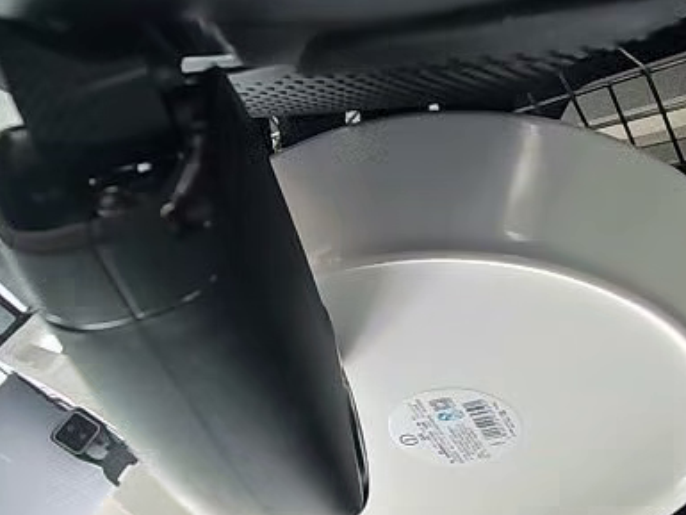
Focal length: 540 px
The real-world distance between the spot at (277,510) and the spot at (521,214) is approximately 7.5 cm.
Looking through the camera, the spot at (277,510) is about 8.3 cm away.
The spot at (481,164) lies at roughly 11.6 cm from the camera.
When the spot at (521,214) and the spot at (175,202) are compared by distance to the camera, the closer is the spot at (175,202).
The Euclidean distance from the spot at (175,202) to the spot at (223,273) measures 1.0 cm.
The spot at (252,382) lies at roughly 6.9 cm from the camera.
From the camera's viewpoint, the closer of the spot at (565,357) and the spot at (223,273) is the spot at (223,273).
